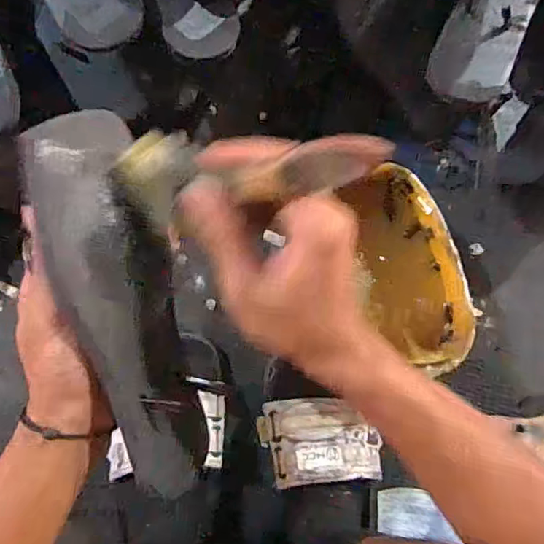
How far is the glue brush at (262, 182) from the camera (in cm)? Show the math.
Opposite edges: (133, 205), (389, 141)
Real span across the view: about 13.6 cm
Apparent span = sqrt((389 - 133)^2 + (205 - 141)^2) = 264 px
Focal length: about 530 px
Distance = focal length * real span / apparent span = 530 * 13.6 / 264 = 27.3 cm
